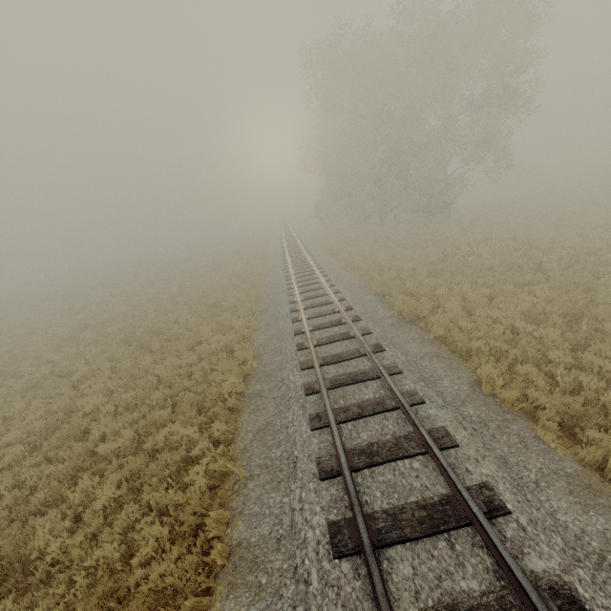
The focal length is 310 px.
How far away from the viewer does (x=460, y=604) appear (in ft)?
11.1

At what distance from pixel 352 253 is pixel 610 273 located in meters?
14.8

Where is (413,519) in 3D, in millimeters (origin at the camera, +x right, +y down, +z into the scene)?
(1527, 3020, 4305)

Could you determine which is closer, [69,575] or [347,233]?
[69,575]

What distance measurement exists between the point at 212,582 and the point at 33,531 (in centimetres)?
428

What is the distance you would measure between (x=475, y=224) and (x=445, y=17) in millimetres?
16031

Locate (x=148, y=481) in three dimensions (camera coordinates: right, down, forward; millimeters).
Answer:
(-3247, 3642, 6316)

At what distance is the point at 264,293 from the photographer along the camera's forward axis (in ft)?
56.1

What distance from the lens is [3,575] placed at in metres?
5.15

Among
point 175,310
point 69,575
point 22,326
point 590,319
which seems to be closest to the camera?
point 69,575

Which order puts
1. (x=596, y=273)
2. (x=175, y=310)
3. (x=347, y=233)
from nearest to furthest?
1. (x=596, y=273)
2. (x=175, y=310)
3. (x=347, y=233)

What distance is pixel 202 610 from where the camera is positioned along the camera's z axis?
429 cm

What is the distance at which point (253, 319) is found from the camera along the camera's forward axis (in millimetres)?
14594

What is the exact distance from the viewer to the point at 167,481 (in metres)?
6.67

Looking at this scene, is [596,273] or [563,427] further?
[596,273]

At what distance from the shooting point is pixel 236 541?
480 centimetres

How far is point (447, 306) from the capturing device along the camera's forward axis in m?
11.6

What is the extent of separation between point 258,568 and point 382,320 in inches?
326

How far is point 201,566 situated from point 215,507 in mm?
843

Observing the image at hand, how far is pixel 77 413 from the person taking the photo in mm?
9578

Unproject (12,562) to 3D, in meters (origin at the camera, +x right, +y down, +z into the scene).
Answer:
(-5.05, 4.44, 5.27)

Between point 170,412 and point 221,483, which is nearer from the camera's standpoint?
point 221,483
